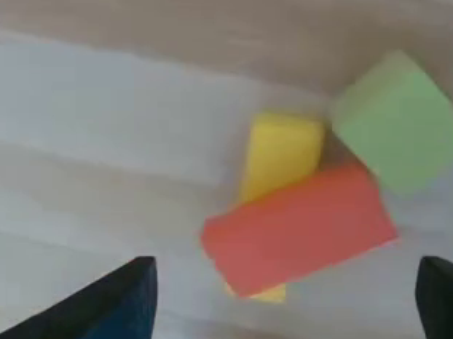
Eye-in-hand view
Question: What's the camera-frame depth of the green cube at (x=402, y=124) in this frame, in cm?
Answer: 14.2 centimeters

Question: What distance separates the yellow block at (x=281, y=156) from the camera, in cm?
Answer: 16.5 centimeters

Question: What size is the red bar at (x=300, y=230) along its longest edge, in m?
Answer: 0.061 meters

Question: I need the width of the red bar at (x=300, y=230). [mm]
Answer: 31 millimeters

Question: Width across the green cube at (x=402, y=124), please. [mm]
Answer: 40 millimeters

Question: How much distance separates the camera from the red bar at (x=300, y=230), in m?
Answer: 0.159 meters

